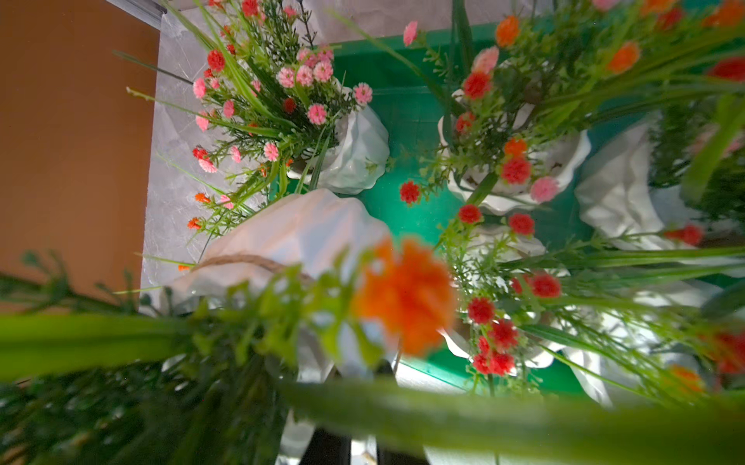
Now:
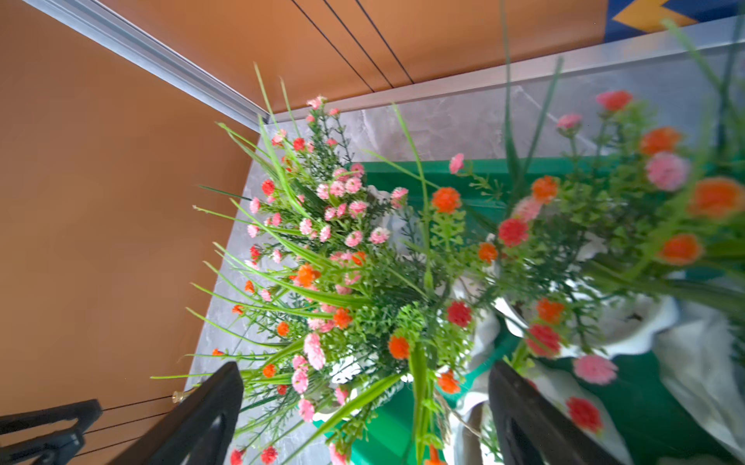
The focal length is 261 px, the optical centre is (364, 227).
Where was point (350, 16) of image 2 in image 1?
out of view
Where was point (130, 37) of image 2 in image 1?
out of view
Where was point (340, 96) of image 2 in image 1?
out of view
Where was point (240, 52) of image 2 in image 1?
out of view
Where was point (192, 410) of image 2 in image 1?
on the gripper
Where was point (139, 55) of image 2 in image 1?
out of view
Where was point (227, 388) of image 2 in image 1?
on the gripper
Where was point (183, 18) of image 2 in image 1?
out of view
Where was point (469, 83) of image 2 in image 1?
out of view
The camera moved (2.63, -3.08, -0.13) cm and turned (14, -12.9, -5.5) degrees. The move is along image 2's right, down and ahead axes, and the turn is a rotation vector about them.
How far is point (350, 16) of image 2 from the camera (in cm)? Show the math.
Match in image 1: out of view, so can't triangulate
Depth ≈ 29.7 cm
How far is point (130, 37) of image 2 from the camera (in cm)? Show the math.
Match in image 1: out of view, so can't triangulate
Depth ≈ 44.3 cm
